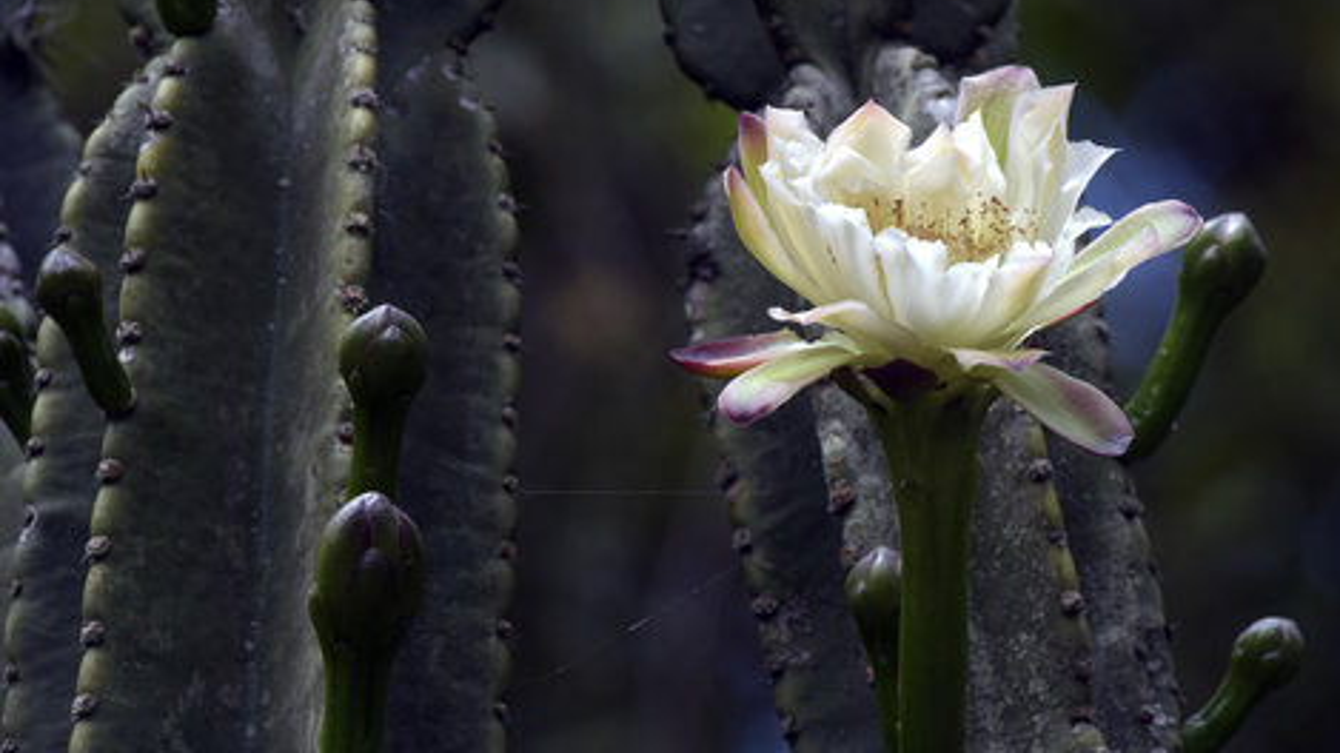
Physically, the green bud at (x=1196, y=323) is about 78 mm in length.
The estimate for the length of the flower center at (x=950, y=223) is 44 mm.
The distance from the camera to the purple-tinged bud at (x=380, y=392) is 863 mm.
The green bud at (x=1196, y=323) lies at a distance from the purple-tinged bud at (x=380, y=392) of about 246 mm.
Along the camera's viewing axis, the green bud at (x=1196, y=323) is 955 mm out.
